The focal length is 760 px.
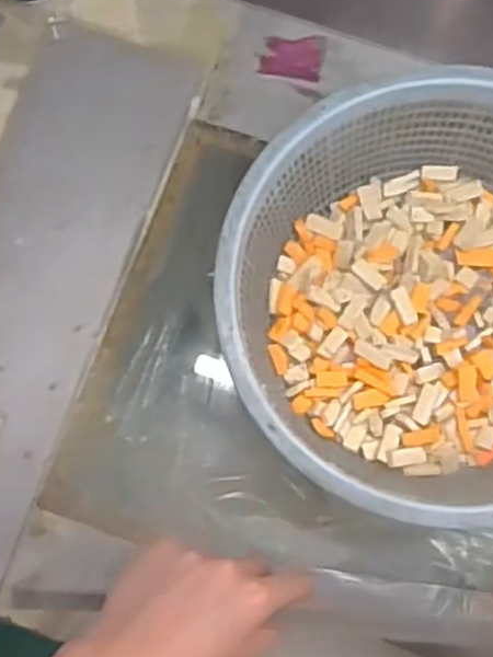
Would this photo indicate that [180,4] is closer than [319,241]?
No

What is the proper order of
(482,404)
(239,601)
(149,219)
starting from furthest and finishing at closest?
(149,219) > (482,404) > (239,601)

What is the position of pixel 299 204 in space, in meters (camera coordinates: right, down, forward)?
(0.034, -0.078, 0.499)

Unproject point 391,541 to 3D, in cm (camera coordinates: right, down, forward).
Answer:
(9.5, 14.0, 48.8)

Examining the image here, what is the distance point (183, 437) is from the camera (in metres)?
0.506

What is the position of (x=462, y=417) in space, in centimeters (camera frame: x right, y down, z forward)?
(13.7, 5.8, 48.0)

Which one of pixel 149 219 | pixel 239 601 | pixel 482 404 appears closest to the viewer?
pixel 239 601

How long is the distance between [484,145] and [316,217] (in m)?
0.113

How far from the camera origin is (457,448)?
0.477 metres

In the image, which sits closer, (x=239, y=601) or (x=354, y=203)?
(x=239, y=601)

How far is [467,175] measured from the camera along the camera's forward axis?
0.516 m

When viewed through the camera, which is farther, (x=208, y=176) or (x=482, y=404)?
(x=208, y=176)

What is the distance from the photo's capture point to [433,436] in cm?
48.0

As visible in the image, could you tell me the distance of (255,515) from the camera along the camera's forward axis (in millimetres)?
492

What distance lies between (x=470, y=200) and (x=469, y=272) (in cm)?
4.8

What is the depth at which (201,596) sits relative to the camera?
0.345m

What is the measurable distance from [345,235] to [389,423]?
0.125m

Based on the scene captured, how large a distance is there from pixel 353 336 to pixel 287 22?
24.5cm

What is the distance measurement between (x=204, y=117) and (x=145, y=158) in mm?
51

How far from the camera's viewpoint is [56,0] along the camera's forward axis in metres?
0.574

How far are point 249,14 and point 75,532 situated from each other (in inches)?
15.22

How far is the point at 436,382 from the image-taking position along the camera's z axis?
0.486m

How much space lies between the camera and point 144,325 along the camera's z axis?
520 mm
